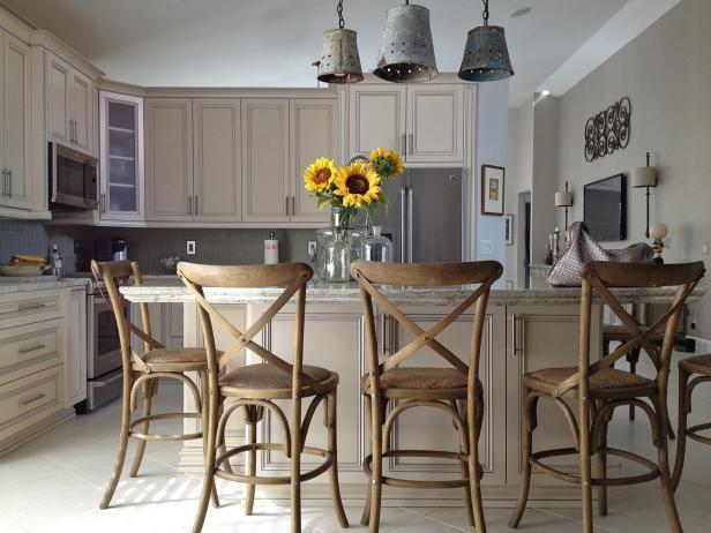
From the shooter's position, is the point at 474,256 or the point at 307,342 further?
the point at 474,256

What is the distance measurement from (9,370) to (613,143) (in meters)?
7.20

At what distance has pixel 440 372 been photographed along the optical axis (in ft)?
6.93

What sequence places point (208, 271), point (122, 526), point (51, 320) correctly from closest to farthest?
point (208, 271) < point (122, 526) < point (51, 320)

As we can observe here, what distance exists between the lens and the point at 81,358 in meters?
3.99

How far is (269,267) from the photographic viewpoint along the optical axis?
74.5 inches

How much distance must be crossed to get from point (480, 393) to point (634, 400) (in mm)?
549

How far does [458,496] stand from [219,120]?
3.93m

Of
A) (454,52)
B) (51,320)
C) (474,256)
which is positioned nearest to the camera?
(51,320)

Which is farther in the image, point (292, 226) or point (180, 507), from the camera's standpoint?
point (292, 226)

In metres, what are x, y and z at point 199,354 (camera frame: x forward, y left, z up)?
(2.53, 0.62, -0.35)

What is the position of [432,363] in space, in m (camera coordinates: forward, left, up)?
(2.42, -0.29, -0.37)

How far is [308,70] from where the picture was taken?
269 inches

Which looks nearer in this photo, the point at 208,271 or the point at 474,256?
the point at 208,271

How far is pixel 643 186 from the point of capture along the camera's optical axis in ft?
22.3

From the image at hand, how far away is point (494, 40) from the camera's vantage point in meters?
2.56

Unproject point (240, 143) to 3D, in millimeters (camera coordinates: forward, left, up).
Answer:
(5395, 977, 1046)

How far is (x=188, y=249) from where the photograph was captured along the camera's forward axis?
5.70 m

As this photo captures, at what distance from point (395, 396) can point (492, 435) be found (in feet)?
2.21

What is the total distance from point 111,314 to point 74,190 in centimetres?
90

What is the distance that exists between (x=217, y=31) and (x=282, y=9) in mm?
687

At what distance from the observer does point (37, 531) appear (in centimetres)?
229

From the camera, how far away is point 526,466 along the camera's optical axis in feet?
7.30
